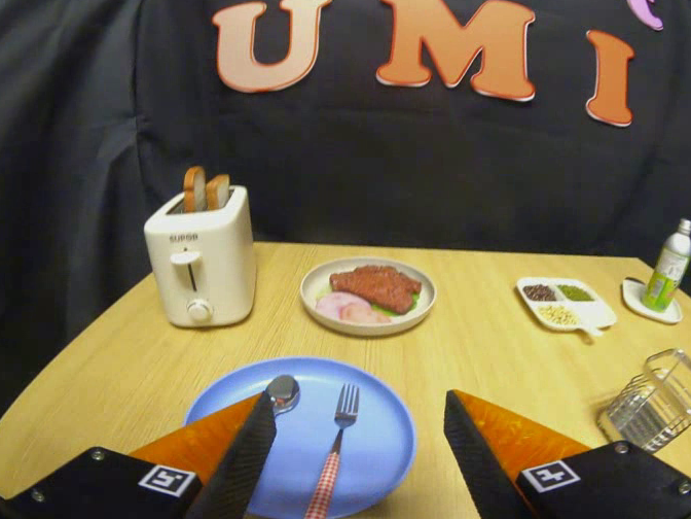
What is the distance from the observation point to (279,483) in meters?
0.21

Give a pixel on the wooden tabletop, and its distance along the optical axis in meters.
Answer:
[484, 361], 0.358 meters

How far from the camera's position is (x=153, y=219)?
14.42 inches

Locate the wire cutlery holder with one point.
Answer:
(659, 400)

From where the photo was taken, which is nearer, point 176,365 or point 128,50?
point 176,365

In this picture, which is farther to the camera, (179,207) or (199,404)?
(179,207)

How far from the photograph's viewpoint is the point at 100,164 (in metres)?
0.64

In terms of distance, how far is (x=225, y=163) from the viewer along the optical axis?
0.74 meters

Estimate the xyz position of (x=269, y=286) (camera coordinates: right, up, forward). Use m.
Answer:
(-0.122, -0.050, 0.534)

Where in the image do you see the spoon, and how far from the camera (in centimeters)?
(283, 391), 30.3 centimeters

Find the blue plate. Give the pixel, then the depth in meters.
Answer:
(371,454), 0.240 meters

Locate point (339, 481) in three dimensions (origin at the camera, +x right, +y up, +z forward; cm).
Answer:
(-0.7, -20.3, 21.4)

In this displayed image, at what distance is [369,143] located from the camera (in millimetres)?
681

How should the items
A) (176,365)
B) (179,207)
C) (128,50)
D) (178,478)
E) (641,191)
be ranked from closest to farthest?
(178,478) → (176,365) → (179,207) → (128,50) → (641,191)

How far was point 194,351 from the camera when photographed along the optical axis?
0.37 meters

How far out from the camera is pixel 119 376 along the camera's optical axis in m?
0.31

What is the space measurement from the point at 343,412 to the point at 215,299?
0.22 m

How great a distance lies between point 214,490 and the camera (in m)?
0.07

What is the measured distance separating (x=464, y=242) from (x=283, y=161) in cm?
47.0

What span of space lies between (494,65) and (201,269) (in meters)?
0.71

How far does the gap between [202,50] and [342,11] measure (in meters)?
0.35
